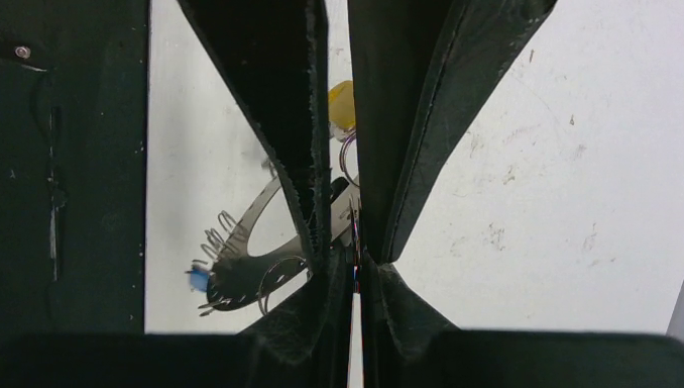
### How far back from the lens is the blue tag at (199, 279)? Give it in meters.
Around 0.388 metres.

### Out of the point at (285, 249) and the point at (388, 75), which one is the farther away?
The point at (285, 249).

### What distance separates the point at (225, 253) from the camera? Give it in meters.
Around 0.389 metres.

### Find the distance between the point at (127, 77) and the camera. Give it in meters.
Around 0.332 metres.

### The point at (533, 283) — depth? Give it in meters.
Around 0.512 metres.

